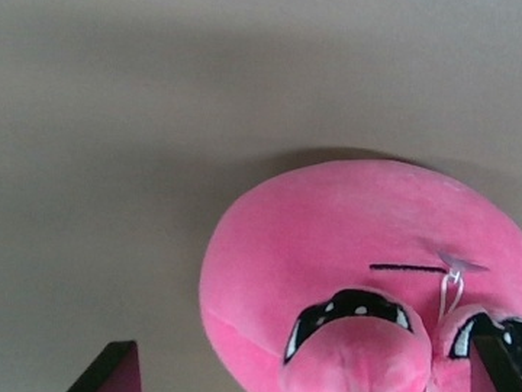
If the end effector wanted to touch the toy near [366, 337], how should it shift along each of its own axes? 2.0 cm to the right; 2.1 cm down; 5.1 cm forward
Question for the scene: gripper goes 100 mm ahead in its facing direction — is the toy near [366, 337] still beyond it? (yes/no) no
